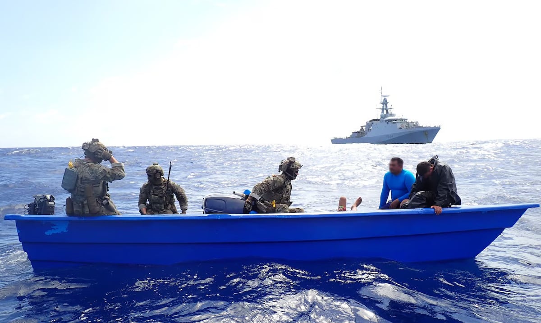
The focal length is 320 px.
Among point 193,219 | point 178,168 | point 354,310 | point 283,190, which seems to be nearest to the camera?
point 354,310

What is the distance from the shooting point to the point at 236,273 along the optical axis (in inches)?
187

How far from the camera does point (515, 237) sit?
23.1 ft

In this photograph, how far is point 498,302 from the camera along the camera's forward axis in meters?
4.07

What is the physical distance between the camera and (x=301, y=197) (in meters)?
12.9

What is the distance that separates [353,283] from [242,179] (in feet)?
46.4

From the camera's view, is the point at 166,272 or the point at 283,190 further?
the point at 283,190

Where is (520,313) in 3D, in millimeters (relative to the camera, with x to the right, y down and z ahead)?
(2914, 1773, 3770)

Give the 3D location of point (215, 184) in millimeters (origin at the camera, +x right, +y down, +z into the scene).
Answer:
(-2746, 1143, 16109)

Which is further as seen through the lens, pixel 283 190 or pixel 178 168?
pixel 178 168

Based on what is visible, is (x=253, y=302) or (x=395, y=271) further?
(x=395, y=271)

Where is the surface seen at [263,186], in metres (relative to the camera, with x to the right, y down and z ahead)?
(-0.12, 0.41, 5.37)

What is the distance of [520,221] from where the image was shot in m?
8.26

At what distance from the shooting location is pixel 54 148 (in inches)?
3091

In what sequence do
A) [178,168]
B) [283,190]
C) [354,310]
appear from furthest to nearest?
[178,168]
[283,190]
[354,310]

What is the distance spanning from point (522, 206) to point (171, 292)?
5.43 m

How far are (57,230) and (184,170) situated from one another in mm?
18508

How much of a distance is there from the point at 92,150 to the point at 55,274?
1.95 m

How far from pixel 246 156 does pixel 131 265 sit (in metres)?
35.5

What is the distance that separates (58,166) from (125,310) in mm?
24580

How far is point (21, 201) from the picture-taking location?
1152 centimetres

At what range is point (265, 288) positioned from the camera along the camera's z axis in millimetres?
4316

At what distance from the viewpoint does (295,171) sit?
562 cm
